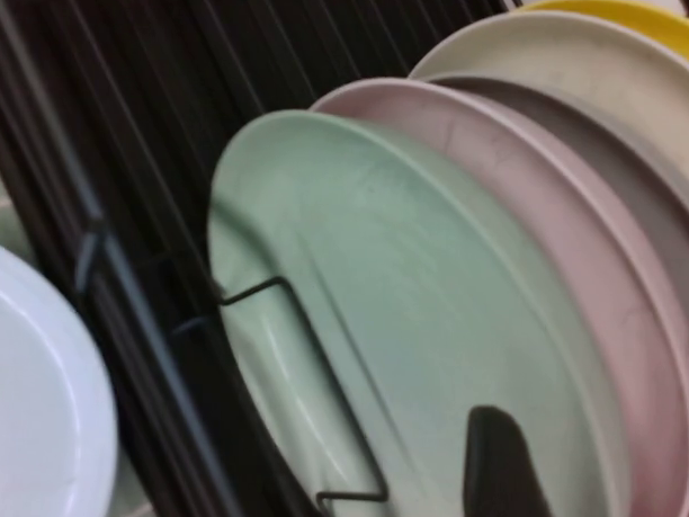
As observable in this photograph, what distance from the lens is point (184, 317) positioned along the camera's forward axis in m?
0.321

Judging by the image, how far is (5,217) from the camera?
0.320 meters

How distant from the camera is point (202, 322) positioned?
1.059ft

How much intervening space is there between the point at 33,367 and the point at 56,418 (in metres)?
0.024

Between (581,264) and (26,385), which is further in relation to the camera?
(26,385)

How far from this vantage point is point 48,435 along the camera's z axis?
0.956ft

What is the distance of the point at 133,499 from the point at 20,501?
0.163 ft

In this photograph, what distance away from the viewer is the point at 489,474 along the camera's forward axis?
9.0 cm

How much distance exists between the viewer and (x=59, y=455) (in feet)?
0.953

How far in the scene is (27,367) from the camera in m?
0.295

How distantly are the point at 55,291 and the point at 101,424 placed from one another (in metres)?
0.062

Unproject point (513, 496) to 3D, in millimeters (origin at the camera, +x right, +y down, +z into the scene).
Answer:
(21, 30, 85)

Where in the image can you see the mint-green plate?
(414, 327)

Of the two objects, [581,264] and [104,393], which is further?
[104,393]

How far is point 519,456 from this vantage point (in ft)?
0.313

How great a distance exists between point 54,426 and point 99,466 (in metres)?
0.026

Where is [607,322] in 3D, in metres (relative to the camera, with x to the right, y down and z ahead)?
(0.071, 0.017, 0.185)
